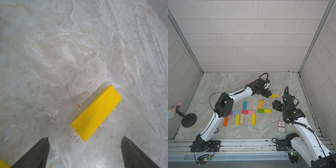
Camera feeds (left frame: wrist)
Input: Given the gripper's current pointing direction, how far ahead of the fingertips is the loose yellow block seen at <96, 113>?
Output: Around 5.3 cm to go.
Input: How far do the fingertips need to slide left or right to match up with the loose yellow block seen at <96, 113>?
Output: Close to 1.7 cm to the right.
